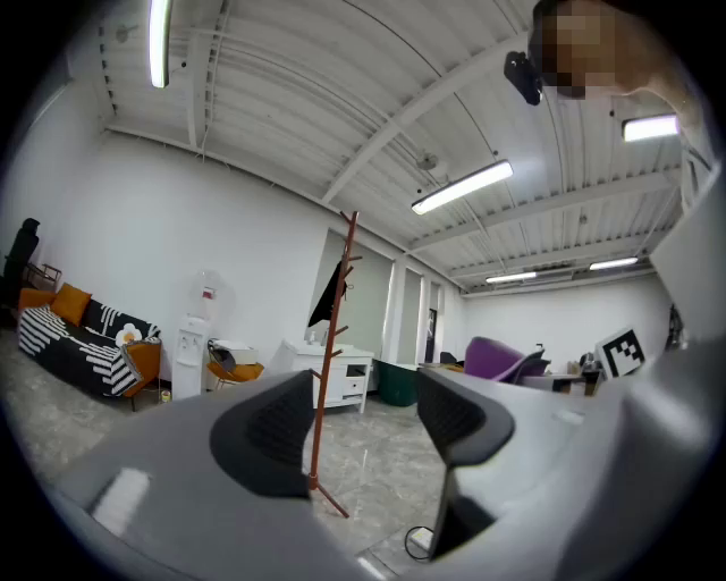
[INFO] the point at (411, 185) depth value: 1939mm.
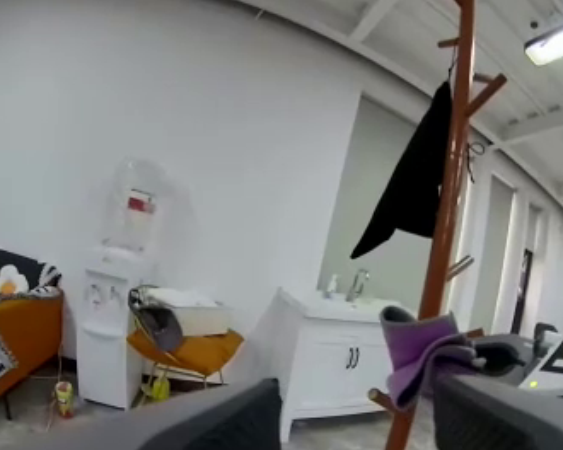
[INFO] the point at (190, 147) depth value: 1633mm.
